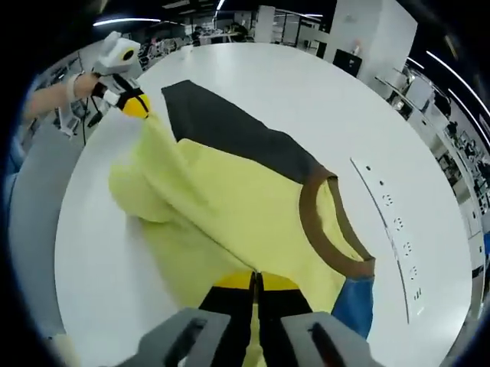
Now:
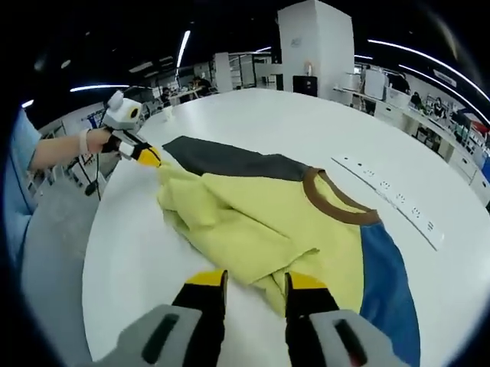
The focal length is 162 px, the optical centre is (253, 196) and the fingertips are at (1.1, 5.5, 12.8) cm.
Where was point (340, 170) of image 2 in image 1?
[355, 183]
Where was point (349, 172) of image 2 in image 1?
[366, 188]
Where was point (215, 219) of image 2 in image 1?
[165, 217]
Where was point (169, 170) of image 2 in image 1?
[151, 125]
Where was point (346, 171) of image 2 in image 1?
[363, 186]
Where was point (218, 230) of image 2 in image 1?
[166, 233]
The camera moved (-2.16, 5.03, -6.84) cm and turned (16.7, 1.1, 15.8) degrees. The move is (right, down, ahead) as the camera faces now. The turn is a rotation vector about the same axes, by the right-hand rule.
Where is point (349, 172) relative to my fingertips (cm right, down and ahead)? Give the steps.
Same point in image 1: (366, 188)
Lens distortion: large, but it has little effect on this depth
Corrected for the turn = (366, 188) rotated by (-16.7, -1.1, -15.8) degrees = (362, 205)
Shift in y = 205 − 172 = 33 px
Pixels from centre = 205 − 196 = 9 px
Depth = (focal length × move down − pixels from centre × move ahead) / shift = (162 × 5.03 − 9 × (-6.84)) / 33 = (814.86 − (-61.56)) / 33 = 876.42 / 33 = 26.6 cm
Right of the camera ≈ 18.1 cm
Down from the camera ≈ -4.5 cm
From the fingertips = (right, down, depth) − fingertips = (18.1, -4.5, 26.6) − (1.1, 5.5, 12.8) = (17.0, -10.0, 13.8) cm
Would the fingertips close on that exact spot? no
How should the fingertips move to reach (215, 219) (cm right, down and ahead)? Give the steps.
Same point in image 1: (165, 217)
Lens distortion: large, but it has little effect on this depth
Corrected for the turn = (165, 217) rotated by (-16.7, -1.1, -15.8) degrees = (168, 296)
Shift in y = 296 − 219 = 77 px
Pixels from centre = 296 − 196 = 100 px
Depth = (focal length × move down − pixels from centre × move ahead) / shift = (162 × 5.03 − 100 × (-6.84)) / 77 = (814.86 − (-684)) / 77 = 1498.86 / 77 = 19.5 cm
Right of the camera ≈ -4.7 cm
Down from the camera ≈ 2.9 cm
From the fingertips = (right, down, depth) − fingertips = (-4.7, 2.9, 19.5) − (1.1, 5.5, 12.8) = (-5.8, -2.6, 6.7) cm
Would the fingertips close on that exact spot? no
